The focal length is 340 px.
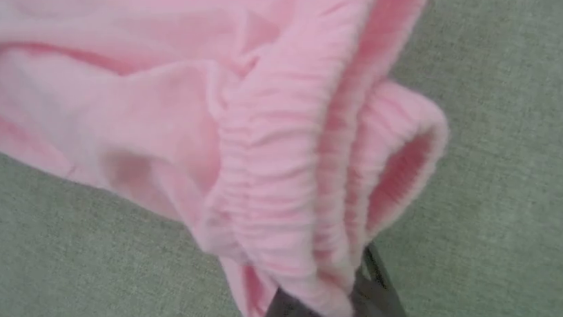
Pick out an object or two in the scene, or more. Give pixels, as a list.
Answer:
- gathered elastic waistband [283, 174]

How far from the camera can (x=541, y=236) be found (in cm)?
10.4

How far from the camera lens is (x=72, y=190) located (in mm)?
164

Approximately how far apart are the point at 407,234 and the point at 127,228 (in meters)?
0.115

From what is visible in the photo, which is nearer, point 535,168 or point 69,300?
point 535,168

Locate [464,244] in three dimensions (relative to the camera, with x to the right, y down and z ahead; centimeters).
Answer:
(6.5, 3.0, 11.1)

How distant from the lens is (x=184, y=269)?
141 mm

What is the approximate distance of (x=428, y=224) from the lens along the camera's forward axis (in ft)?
0.380

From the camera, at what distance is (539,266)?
0.334 ft

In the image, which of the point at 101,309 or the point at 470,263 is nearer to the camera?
the point at 470,263

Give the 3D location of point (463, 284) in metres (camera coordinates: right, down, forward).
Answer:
(0.063, 0.044, 0.108)

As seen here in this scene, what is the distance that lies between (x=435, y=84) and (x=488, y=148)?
0.032 metres

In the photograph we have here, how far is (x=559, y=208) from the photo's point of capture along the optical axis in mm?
104

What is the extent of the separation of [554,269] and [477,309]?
0.030 m

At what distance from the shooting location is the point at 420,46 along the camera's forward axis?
0.135 m

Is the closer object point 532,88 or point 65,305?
point 532,88

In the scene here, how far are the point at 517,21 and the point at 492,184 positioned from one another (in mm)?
69

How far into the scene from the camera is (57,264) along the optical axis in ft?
0.528
